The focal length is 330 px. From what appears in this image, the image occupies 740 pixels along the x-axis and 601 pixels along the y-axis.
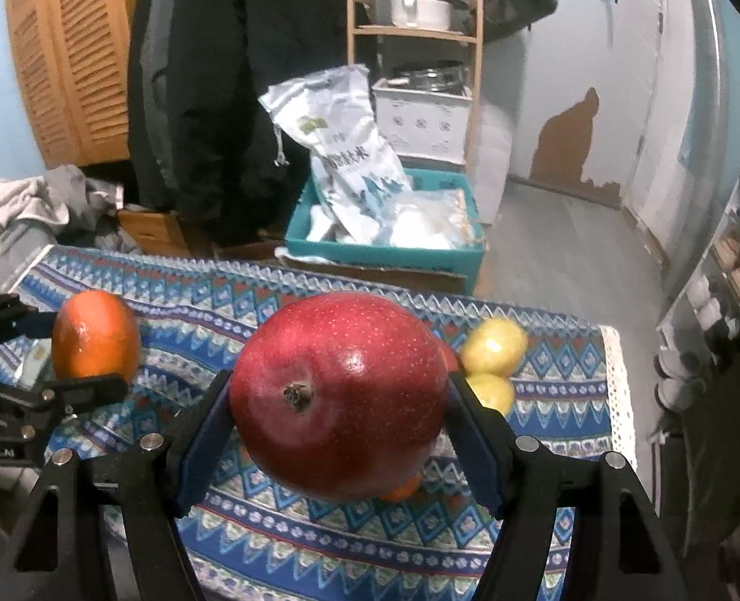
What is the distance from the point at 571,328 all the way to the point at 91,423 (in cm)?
64.3

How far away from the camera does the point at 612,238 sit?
47.90 inches

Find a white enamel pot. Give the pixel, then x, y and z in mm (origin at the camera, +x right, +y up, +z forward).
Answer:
(420, 11), at (132, 637, 527)

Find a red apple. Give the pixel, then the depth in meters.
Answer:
(337, 395), 0.074 meters

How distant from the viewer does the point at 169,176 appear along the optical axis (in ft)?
2.116

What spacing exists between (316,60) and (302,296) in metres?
0.512

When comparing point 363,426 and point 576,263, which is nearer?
point 363,426

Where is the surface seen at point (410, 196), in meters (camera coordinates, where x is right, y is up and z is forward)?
(0.074, 0.182, 0.566)

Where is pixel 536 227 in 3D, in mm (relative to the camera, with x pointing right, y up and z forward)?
(693, 293, 1237)

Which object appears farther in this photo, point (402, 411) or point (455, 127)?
point (455, 127)

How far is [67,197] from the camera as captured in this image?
2.104 feet

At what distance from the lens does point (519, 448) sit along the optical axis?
0.224ft

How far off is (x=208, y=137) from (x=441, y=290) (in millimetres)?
549

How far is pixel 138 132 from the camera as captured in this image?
577 mm

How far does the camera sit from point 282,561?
22.3 cm

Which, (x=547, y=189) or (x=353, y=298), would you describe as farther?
(x=547, y=189)

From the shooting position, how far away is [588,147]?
1252 mm

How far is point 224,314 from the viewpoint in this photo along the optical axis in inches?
16.38

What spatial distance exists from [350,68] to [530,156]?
1.215 metres
